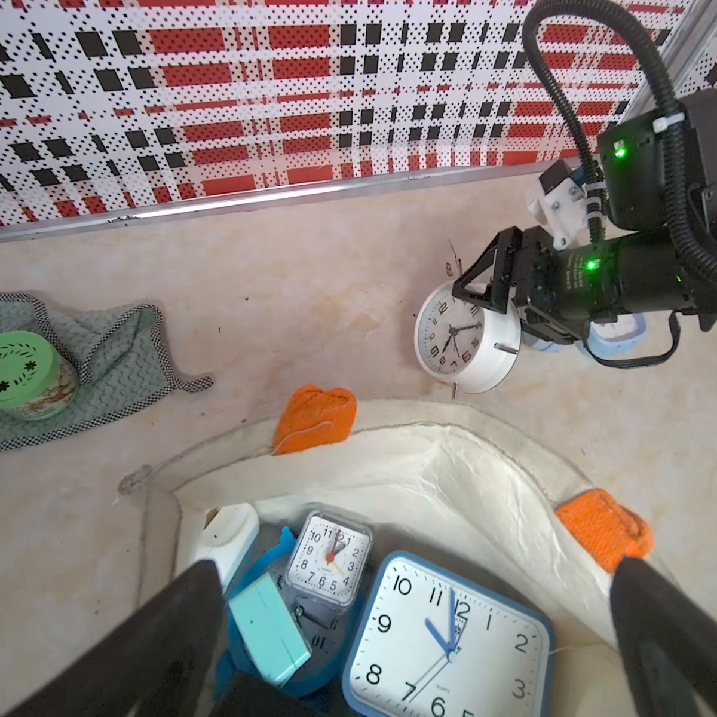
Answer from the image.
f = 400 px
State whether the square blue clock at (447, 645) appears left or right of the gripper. right
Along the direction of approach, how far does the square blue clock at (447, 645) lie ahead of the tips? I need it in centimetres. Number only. 11.5
